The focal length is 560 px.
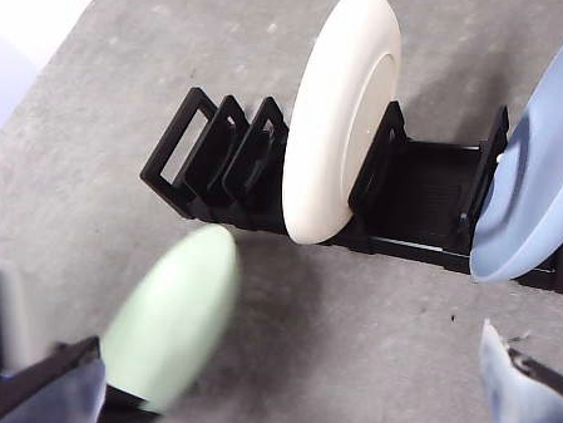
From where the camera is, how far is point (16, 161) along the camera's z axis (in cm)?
84.3

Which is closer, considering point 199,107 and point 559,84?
point 559,84

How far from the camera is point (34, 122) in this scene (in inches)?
34.69

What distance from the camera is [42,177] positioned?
2.601 ft

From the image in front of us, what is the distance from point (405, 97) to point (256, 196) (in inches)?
7.25

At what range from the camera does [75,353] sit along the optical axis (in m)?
0.115

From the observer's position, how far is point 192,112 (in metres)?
0.617

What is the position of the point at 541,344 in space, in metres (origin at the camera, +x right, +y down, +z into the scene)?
(0.186, 0.095, 0.398)

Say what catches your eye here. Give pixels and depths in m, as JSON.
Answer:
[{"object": "plate rack", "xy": [413, 214], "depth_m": 0.498}, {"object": "cream-white plate", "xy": [340, 113], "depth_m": 0.370}]

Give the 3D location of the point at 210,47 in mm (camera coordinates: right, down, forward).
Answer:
(-96, -222, 784)

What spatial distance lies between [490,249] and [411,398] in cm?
12.7

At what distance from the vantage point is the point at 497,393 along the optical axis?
11.7 cm

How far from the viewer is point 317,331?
48.0cm

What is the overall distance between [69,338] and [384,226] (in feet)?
1.170

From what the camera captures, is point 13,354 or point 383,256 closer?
point 13,354

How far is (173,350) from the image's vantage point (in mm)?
425

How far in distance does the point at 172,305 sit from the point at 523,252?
267 millimetres
